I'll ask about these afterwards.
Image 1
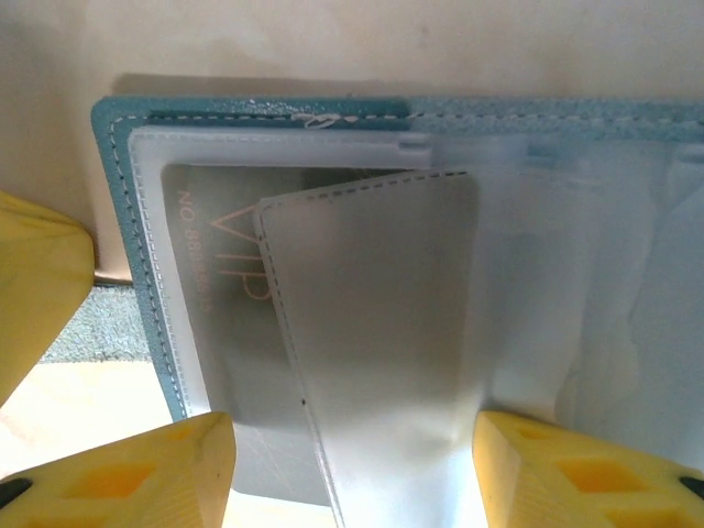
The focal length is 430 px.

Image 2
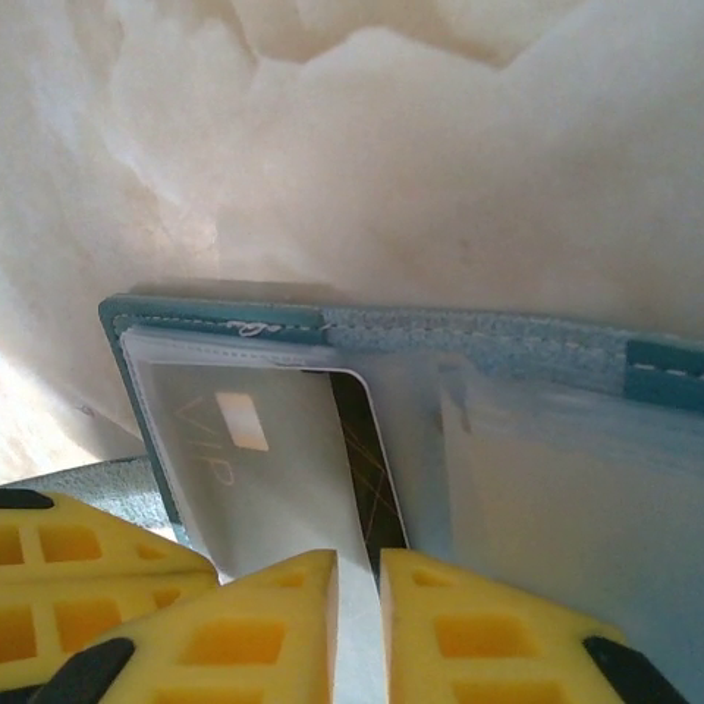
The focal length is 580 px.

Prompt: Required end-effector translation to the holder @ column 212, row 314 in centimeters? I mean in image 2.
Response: left: 2.6 cm / up: 3.6 cm / forward: 2.5 cm

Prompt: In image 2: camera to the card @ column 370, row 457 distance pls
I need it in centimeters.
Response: 9.1 cm

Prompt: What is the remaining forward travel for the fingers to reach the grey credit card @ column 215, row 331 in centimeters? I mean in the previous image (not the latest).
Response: 1.2 cm

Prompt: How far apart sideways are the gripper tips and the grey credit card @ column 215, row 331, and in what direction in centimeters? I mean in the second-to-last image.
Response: left: 3.1 cm

